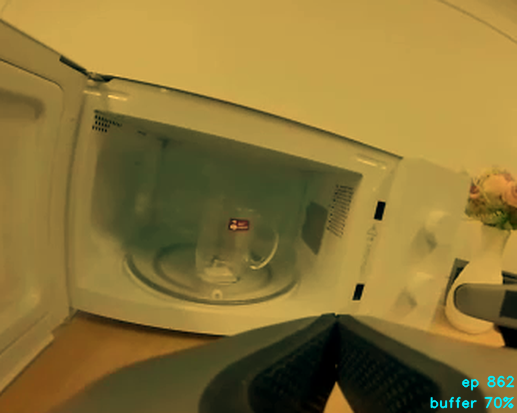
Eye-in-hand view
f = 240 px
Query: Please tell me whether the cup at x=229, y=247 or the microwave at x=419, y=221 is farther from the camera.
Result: The cup
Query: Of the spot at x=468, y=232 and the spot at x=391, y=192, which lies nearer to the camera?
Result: The spot at x=391, y=192
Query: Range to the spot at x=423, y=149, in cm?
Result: Approx. 90.1cm
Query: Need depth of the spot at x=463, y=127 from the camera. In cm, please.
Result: Approx. 84.5cm
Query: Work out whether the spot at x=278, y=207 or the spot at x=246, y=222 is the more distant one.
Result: The spot at x=278, y=207
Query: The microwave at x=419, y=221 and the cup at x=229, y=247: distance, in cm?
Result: Approx. 22.8cm
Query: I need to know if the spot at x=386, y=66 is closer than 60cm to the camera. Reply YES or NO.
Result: NO
